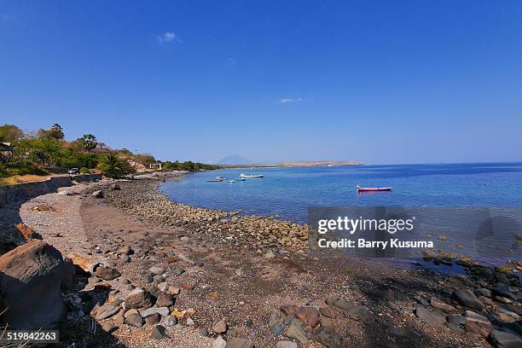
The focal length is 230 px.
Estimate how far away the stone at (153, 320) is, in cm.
559.4
